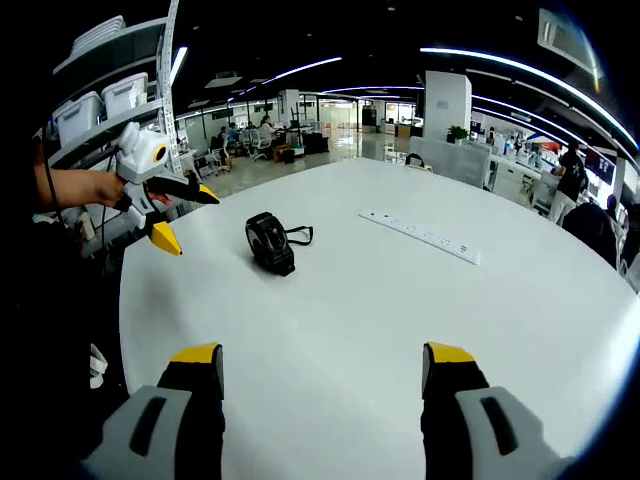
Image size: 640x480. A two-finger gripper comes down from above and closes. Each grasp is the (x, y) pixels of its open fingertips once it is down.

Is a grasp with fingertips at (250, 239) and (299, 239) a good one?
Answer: No

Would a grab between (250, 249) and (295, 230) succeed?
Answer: Yes

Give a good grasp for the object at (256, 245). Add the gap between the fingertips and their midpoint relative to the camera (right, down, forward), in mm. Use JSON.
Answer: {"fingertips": [[244, 237], [290, 231]], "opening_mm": 80, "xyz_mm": [-93, -19, 343]}

